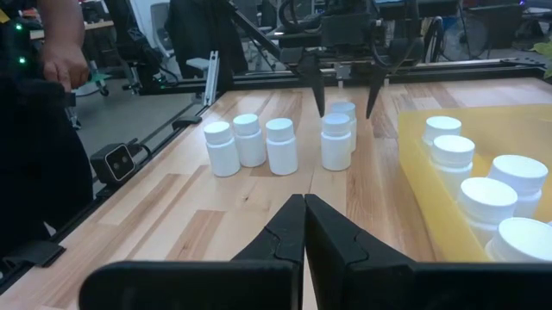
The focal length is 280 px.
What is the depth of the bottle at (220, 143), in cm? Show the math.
Real size ≈ 7.6 cm
Opposite edges: (216, 122), (227, 175)
Size in the image = √((227 - 216)² + (175 - 122)²) = 54 px
Distance from the camera = focal length · real size / size in the image = 280 · 7.6 / 54 = 39.4 cm
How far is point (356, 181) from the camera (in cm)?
35.9
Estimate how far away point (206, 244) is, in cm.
29.1
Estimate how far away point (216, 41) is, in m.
0.69
